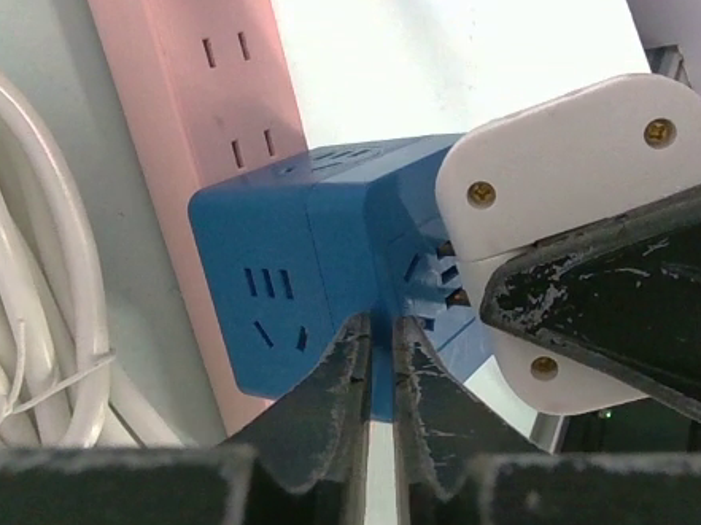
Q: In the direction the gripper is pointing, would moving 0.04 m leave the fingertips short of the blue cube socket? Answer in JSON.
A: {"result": false}
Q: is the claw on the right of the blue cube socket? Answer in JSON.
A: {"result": true}
